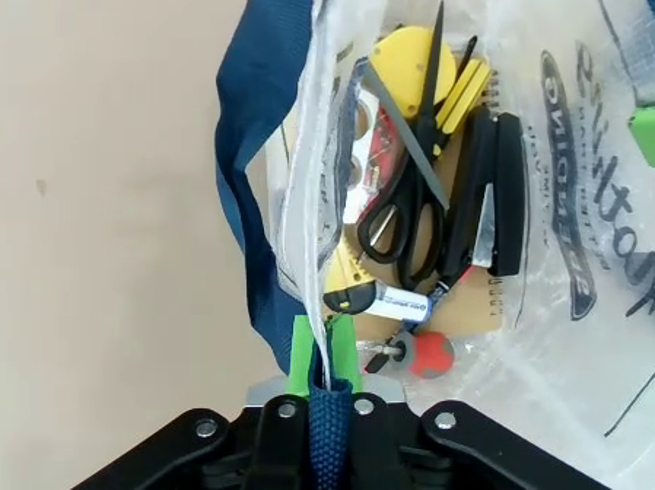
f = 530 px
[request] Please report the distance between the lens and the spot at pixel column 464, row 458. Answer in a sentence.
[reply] The spot at pixel column 464, row 458 sits 9.8cm from the camera.
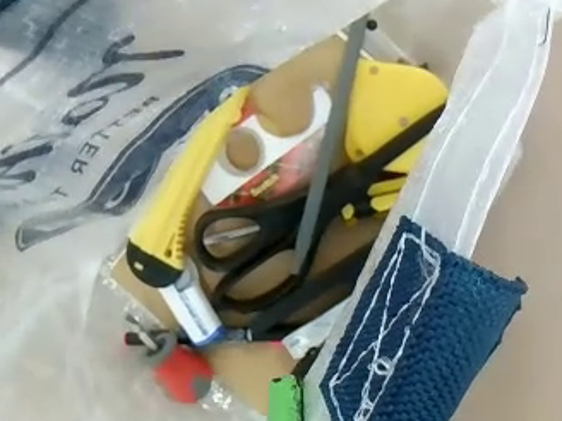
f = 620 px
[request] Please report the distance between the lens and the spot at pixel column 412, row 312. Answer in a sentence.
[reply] The spot at pixel column 412, row 312 sits 9.6cm from the camera.
